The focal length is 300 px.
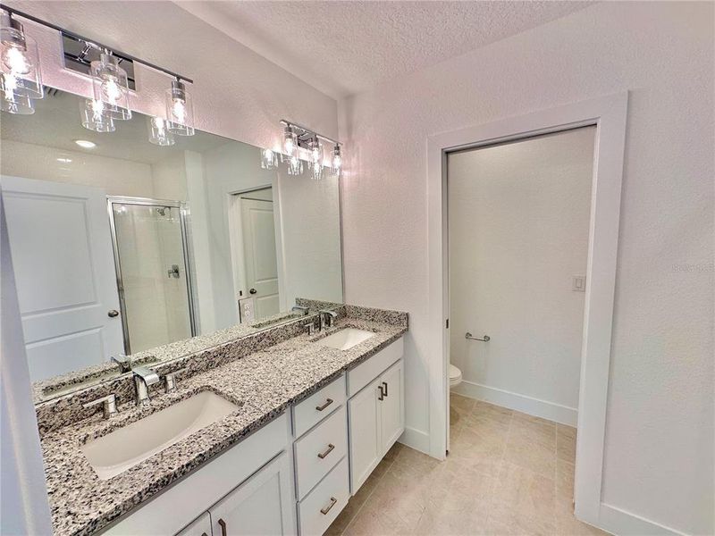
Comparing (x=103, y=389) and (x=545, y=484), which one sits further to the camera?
(x=545, y=484)

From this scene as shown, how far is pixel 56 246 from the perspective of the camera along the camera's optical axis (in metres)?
1.00

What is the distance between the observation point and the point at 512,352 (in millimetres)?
2439

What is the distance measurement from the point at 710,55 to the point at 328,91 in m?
1.81

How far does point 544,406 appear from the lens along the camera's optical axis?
2330mm

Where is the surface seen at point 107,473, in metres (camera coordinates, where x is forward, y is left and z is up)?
(0.93, 0.79, -0.65)

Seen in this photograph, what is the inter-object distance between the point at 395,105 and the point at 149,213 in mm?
1504

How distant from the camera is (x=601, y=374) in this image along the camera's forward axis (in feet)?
4.65

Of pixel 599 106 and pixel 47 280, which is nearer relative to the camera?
pixel 47 280

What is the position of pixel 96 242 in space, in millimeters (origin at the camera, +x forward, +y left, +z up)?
(1097, 967, 95)

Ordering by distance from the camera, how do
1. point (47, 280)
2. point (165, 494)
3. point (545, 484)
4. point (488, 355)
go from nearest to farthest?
point (165, 494) < point (47, 280) < point (545, 484) < point (488, 355)

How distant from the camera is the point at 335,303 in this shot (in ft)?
7.16

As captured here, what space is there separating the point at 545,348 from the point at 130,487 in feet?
8.38

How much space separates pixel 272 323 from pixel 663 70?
2.18 meters

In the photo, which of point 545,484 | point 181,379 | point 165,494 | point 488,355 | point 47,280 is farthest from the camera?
point 488,355

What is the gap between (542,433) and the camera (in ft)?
7.11

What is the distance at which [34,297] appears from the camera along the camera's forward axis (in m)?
0.96

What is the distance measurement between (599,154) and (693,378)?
3.42ft

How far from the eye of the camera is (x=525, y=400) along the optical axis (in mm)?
2416

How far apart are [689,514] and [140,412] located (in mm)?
2345

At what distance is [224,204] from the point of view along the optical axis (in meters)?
1.55

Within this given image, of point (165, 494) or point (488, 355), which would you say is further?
point (488, 355)

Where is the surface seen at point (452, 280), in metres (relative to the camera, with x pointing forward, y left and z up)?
(2.68, -0.86, -0.11)
